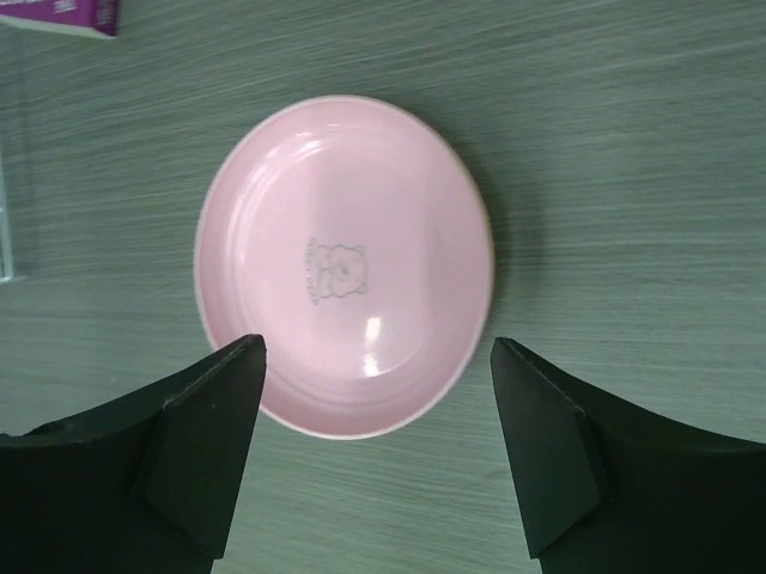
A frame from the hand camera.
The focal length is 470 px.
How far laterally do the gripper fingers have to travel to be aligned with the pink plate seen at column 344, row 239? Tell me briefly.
My estimate is 2.3 cm to the left.
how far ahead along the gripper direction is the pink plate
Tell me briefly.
12.6 cm in the pointing direction.
